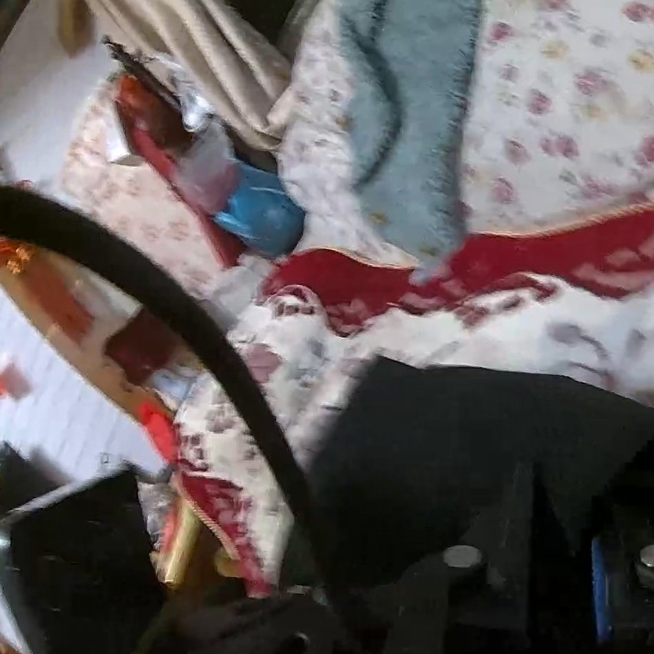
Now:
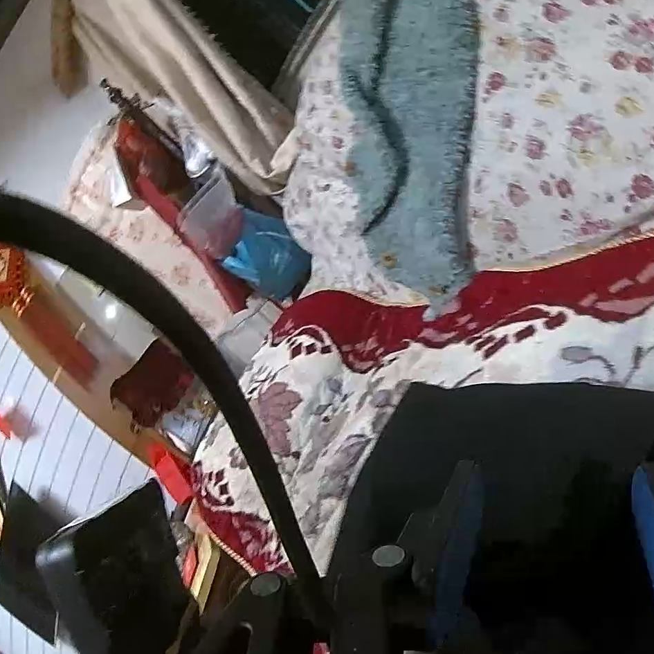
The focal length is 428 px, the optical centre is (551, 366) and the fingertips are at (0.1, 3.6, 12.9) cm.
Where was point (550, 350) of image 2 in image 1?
[538, 327]
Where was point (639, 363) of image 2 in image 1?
[637, 351]
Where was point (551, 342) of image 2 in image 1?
[540, 318]
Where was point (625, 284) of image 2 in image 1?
[628, 257]
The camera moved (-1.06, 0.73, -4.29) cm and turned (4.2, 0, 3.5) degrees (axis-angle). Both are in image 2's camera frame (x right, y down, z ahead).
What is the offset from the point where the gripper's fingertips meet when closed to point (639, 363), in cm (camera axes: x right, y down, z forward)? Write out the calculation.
In image 1: (637, 351)
Lens distortion: small
With the camera's turn undone = (637, 351) rotated by (-4.2, 0, -3.5) degrees = (637, 377)
Disparity in y = 377 − 363 = 14 px
Pixels from centre = 377 − 366 = 11 px
Depth = (focal length × move down − pixels from centre × move ahead) ÷ disparity = (428 × 0.73 − 11 × (-4.29)) ÷ 14 = (312.44 − (-47.19)) ÷ 14 = 359.63 ÷ 14 = 25.7 cm
Right of the camera = (x − centre x) × depth ÷ focal length = (639 − 551) × 25.7 ÷ 428 = 5.3 cm
Down from the camera = (y − centre y) × depth ÷ focal length = (363 − 366) × 25.7 ÷ 428 = -0.2 cm
Offset = (right, down, depth) − fingertips = (5.3, -0.2, 25.7) − (0.1, 3.6, 12.9) = (5.2, -3.8, 12.8) cm
Between the fingers? no
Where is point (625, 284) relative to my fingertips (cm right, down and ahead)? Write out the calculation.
In image 1: (628, 257)
Lens distortion: small
With the camera's turn undone = (628, 257) rotated by (-4.2, 0, -3.5) degrees = (621, 285)
Disparity in x = 621 − 625 = -4 px, too small to triangulate
Depth ≈ 36.0 cm
Right of the camera ≈ 6.4 cm
Down from the camera ≈ -7.1 cm
Offset = (right, down, depth) − fingertips = (6.4, -7.1, 36.0) − (0.1, 3.6, 12.9) = (6.3, -10.7, 23.1) cm
Between the fingers? no
